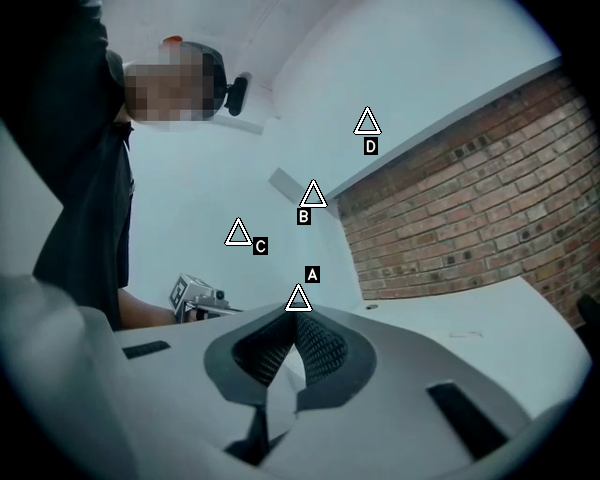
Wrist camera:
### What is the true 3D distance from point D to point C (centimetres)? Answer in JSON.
{"result_cm": 83.7}

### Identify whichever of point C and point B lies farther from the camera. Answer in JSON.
{"result": "point B"}

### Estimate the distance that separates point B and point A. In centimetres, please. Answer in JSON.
{"result_cm": 60.7}

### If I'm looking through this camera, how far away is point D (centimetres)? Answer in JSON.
{"result_cm": 52.6}

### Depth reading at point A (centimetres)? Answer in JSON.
{"result_cm": 72.2}

